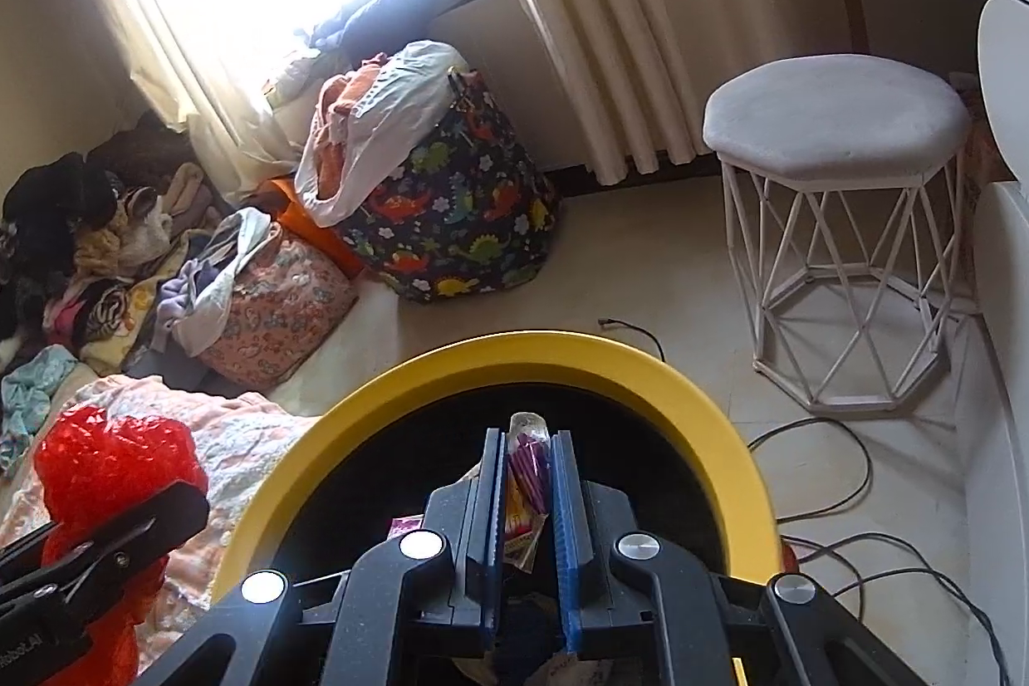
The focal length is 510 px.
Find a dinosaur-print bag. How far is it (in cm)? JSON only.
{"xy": [464, 216], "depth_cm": 112.6}
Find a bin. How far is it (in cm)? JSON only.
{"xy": [409, 433], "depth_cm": 29.1}
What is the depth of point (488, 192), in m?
1.141
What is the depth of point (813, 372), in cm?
75.3
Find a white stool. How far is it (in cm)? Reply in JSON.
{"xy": [824, 129], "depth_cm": 45.3}
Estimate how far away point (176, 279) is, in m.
1.343
